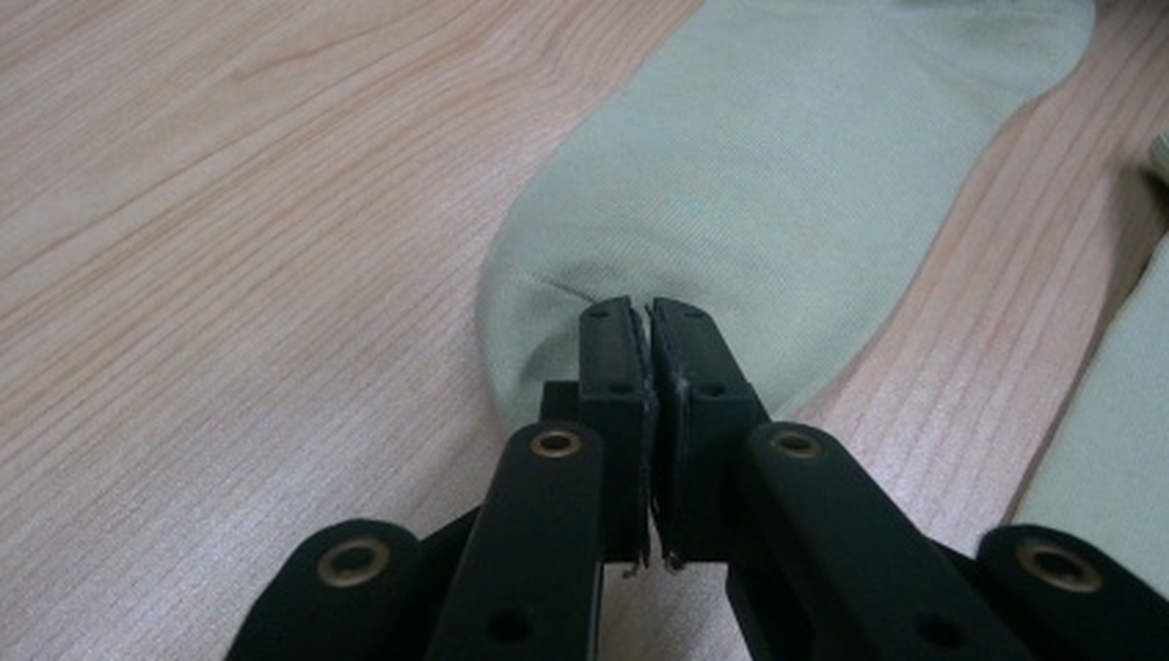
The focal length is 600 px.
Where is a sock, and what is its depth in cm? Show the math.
Location: (745, 196)
Opposite edges: (635, 81), (900, 296)
Size in the image = √((900 − 635)² + (296 − 81)²) = 341 px
Physical size ≈ 7.8 cm
Distance = focal length × physical size / size in the image = 600 × 7.8 / 341 = 13.7 cm
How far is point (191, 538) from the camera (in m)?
0.10
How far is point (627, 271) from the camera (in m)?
0.11
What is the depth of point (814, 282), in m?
0.12
